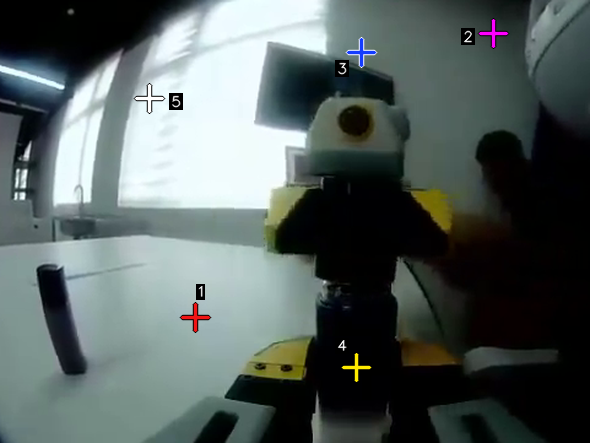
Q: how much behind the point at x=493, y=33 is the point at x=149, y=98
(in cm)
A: 91.8
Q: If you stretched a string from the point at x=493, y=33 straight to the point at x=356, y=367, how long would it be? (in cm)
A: 180.2
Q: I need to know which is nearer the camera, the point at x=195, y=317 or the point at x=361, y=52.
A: point at x=195, y=317
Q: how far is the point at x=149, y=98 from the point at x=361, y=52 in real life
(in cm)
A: 174.1
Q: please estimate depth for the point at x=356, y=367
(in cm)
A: 8.8
